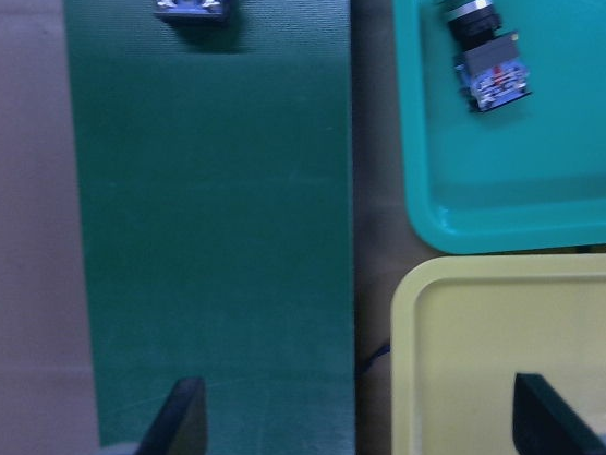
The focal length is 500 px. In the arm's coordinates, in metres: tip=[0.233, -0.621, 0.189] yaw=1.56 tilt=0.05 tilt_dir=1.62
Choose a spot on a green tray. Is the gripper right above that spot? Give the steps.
Green tray: pixel (560, 167)
Spot straight below the gripper: (331, 290)
Error right in the picture ≈ 0.162 m
Error up in the picture ≈ 0.066 m
Picture right, in the arm's axes = (cos(yaw), sin(yaw)) = (cos(1.56), sin(1.56)) = (0.011, 1.000)
Picture up, in the arm's axes = (-sin(yaw), cos(yaw)) = (-1.000, 0.011)
Move = error right · picture right + error up · picture up = 0.162 · (0.011, 1.000) + 0.066 · (-1.000, 0.011) = (-0.064, 0.163) m
Goal = tip + move = (0.233, -0.621) + (-0.064, 0.163) = (0.169, -0.458) m
Distance to move = √((-0.064)² + 0.163²) = 0.175 m
Lined up (within 0.02 m)? 0.175 ≥ 0.02, so no
